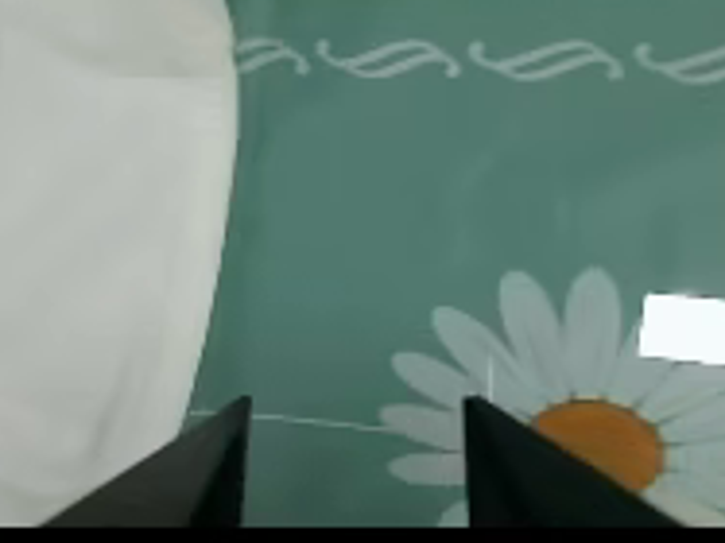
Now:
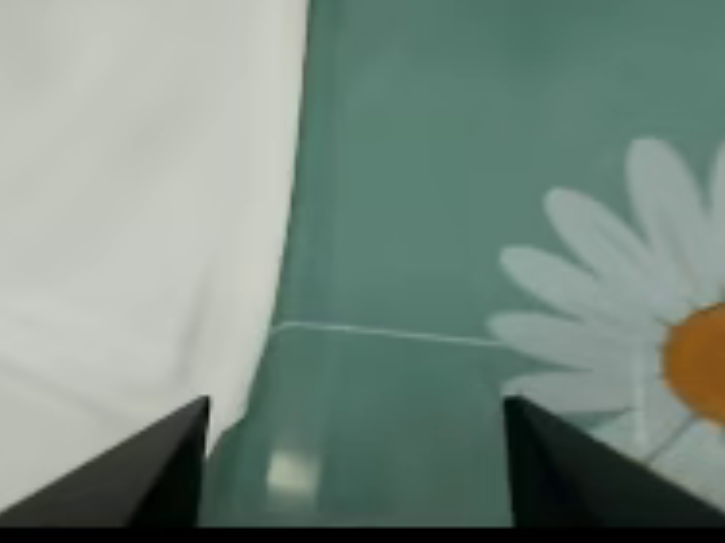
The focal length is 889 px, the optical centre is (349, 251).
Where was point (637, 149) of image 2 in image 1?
[508, 279]
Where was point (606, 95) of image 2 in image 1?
[484, 236]
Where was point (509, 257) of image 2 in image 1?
[399, 360]
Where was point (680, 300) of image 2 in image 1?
[538, 397]
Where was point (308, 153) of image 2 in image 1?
[224, 265]
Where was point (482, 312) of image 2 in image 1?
[375, 401]
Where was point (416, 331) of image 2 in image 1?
[314, 417]
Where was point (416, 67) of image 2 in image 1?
[327, 203]
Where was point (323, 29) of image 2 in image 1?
[246, 166]
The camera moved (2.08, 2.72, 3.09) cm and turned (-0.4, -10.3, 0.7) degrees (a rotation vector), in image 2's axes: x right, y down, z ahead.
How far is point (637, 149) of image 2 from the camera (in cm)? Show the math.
Same point in image 1: (508, 279)
Lens distortion: small
Without the rotation = (508, 279) rotated by (0.4, 10.3, -0.7) degrees = (681, 271)
Disparity in y = 271 - 149 = 122 px
Pixels from centre = 271 - 251 = 20 px
Depth = (focal length * move down - pixels from centre * move ahead) / disparity = (889 * 2.72 - 20 * 3.09) / 122 = (2418.08 - 61.8) / 122 = 2356.28 / 122 = 19.3 cm
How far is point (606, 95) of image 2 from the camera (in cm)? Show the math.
Same point in image 1: (484, 236)
Lens distortion: small
Without the rotation = (484, 236) rotated by (0.4, 10.3, -0.7) degrees = (654, 226)
Disparity in y = 226 - 95 = 131 px
Pixels from centre = 226 - 251 = -25 px
Depth = (focal length * move down - pixels from centre * move ahead) / disparity = (889 * 2.72 - (-25) * 3.09) / 131 = (2418.08 - (-77.25)) / 131 = 2495.33 / 131 = 19.0 cm
